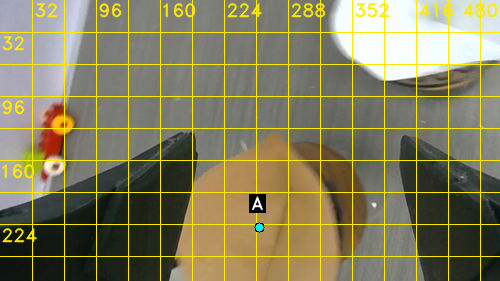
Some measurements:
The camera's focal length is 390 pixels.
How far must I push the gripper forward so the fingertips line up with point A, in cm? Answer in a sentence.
In the gripper's forward direction, the gap from the tips to point A measures 1.8 centimeters.
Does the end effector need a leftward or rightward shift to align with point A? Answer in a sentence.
To center on point A, the arm must translate left.
